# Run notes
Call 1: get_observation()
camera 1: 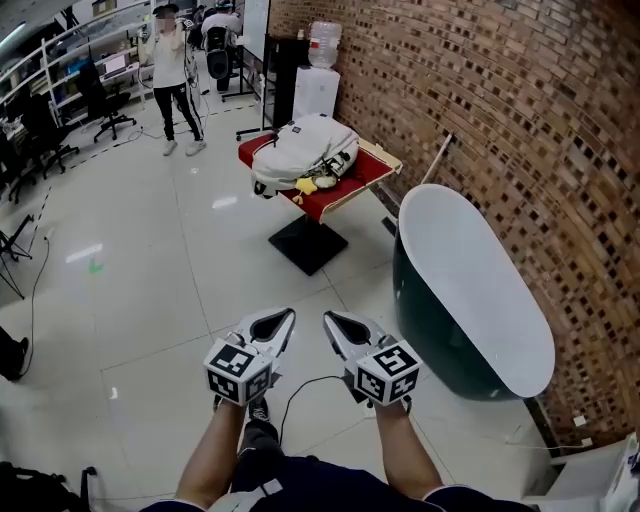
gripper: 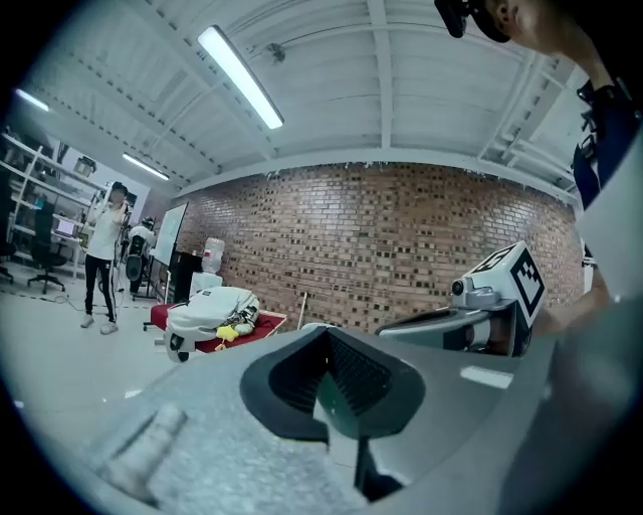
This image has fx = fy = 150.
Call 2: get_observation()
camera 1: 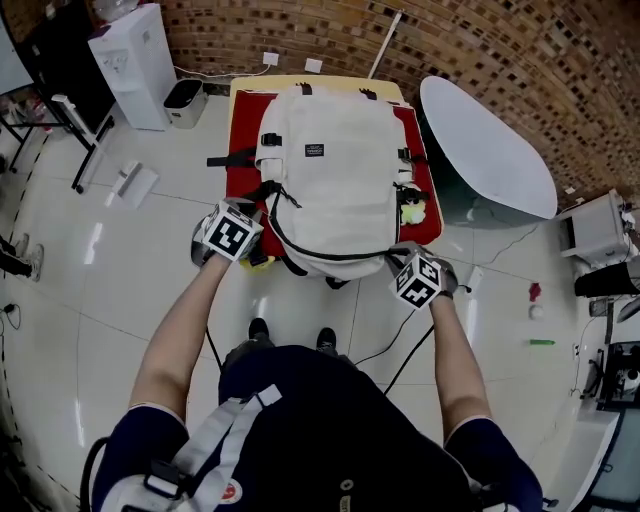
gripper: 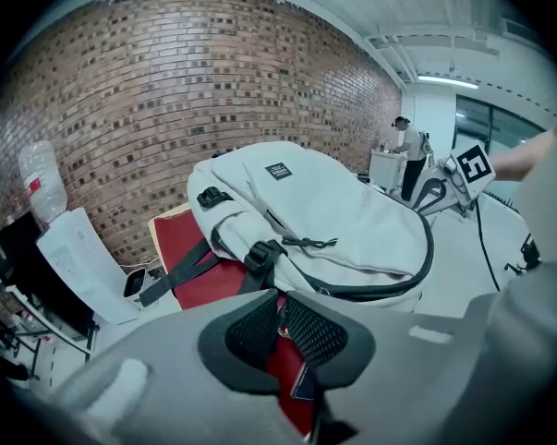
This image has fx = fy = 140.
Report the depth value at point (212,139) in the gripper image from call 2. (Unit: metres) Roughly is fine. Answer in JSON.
{"value_m": 0.8}
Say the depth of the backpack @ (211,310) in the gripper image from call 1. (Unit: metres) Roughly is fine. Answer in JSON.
{"value_m": 0.6}
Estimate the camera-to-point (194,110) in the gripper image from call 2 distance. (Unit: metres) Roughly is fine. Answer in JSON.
{"value_m": 0.7}
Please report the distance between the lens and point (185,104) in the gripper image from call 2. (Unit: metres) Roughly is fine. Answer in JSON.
{"value_m": 0.6}
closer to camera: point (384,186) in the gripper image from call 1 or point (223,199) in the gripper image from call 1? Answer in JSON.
{"value": "point (384,186) in the gripper image from call 1"}
